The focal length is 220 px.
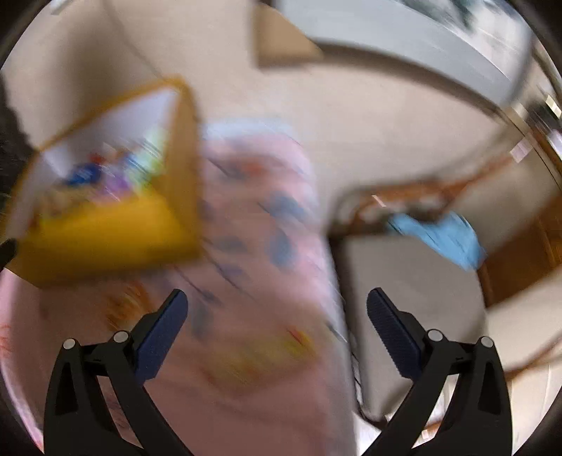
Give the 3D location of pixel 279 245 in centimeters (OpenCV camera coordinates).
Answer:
(0.1, 1.6, 22.7)

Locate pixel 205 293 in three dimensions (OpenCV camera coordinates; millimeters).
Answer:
(-71, 62, 197)

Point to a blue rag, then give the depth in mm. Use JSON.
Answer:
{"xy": [442, 235], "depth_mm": 514}

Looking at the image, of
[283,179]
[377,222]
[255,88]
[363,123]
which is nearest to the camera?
[283,179]

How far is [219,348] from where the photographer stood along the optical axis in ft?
0.558

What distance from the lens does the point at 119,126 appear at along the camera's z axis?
9.51 inches

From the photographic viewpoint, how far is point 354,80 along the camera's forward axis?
30.3cm

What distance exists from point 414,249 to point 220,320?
53.4 centimetres

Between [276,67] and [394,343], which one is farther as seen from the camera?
[276,67]

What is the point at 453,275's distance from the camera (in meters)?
0.460

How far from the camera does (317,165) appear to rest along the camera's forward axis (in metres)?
0.487

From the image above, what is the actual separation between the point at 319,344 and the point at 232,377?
0.085 meters

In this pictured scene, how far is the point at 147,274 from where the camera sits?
0.202 metres

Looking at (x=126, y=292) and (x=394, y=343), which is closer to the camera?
(x=394, y=343)

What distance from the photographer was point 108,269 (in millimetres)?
175

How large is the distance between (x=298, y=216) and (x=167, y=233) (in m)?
0.143

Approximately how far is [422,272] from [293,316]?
0.463 metres

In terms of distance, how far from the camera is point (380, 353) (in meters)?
0.376
